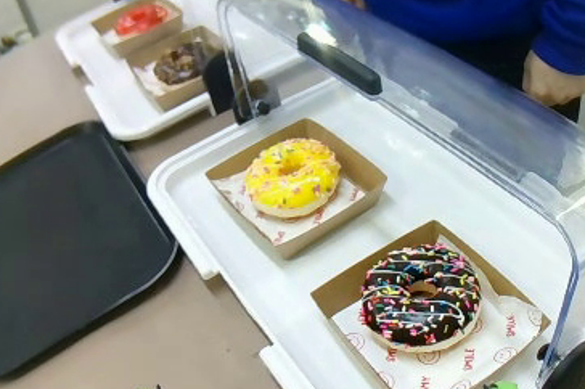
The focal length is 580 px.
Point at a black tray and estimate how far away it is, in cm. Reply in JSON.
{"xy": [57, 240], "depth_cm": 58.2}
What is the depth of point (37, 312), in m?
0.513
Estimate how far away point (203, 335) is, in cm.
48.3
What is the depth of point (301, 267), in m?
0.518
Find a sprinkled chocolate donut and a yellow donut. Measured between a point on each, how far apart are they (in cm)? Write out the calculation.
Sprinkled chocolate donut: at (420, 293), depth ≈ 44.1 cm
Yellow donut: at (294, 176), depth ≈ 55.5 cm
Difference across the image ≈ 14.7 cm
Depth difference = 55.5 - 44.1 = 11.4 cm
Total distance = √(difference across the image² + depth difference²) = √(14.7² + 11.4²) = 18.6 cm
